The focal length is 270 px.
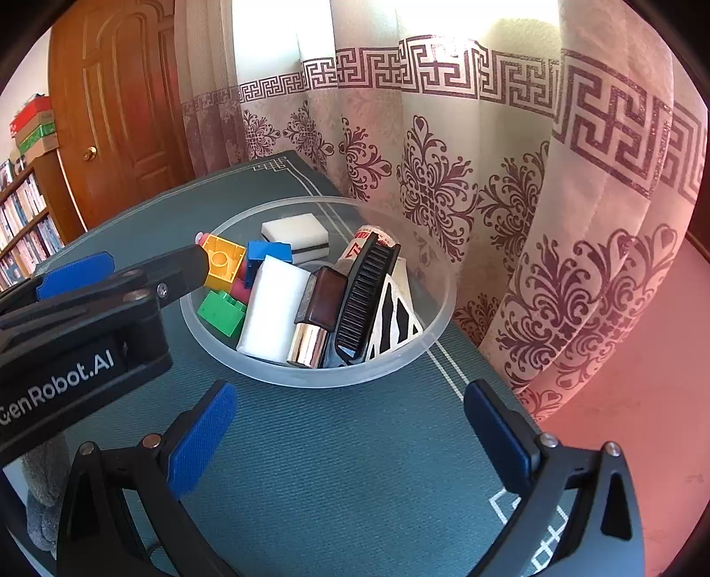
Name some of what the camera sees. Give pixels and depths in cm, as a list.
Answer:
- black comb [366, 298]: 17.4 cm
- shiny metal cap [308, 345]: 15.3 cm

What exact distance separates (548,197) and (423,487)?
17.7 centimetres

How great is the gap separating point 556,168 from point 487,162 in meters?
0.123

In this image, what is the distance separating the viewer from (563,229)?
4.00 inches

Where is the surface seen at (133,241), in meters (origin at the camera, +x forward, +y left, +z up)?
(0.341, 0.362, 0.105)

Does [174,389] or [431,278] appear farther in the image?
[431,278]

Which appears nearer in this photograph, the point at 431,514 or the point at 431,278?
the point at 431,514

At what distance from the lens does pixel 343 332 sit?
0.538ft

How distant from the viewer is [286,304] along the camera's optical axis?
0.538ft

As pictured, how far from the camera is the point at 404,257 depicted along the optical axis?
0.277m

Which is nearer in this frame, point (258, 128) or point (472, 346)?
point (472, 346)

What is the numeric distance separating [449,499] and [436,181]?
0.755ft

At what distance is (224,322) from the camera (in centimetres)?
16.7

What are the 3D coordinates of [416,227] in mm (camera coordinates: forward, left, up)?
(266, -68, 79)

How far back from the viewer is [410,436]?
157mm

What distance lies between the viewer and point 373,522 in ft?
0.397

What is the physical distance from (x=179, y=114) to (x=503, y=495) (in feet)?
5.162

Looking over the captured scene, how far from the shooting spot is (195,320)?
0.162 meters
